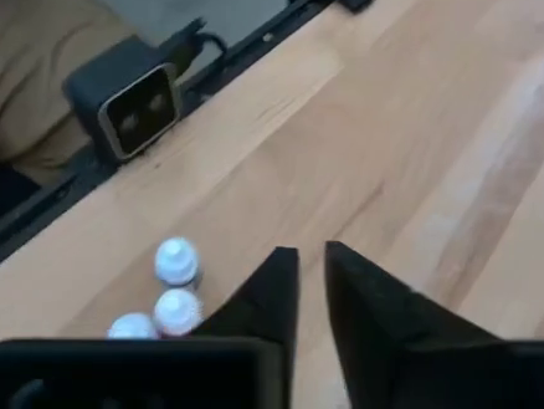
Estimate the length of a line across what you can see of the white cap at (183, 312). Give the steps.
Physical span ≈ 1.8 cm
Edges: (154, 312), (200, 312)
Span in the image = 200 − 154 = 46 px
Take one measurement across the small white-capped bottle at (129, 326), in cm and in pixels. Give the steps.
Physical span ≈ 1.5 cm
Edges: (112, 326), (154, 326)
Span in the image = 154 − 112 = 42 px
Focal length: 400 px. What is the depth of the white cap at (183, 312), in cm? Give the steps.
Distance from the camera = focal length × physical span / span in the image = 400 × 1.8 / 46 = 15.7 cm
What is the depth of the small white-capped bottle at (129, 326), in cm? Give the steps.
Distance from the camera = focal length × physical span / span in the image = 400 × 1.5 / 42 = 14.3 cm
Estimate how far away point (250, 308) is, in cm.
6.8
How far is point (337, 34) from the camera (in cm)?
28.7
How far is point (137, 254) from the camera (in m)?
0.200
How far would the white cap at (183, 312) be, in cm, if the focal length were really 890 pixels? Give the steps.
Distance from the camera = focal length × physical span / span in the image = 890 × 1.8 / 46 = 34.8 cm
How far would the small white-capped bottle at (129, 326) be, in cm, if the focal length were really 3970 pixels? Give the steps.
Distance from the camera = focal length × physical span / span in the image = 3970 × 1.5 / 42 = 141.8 cm
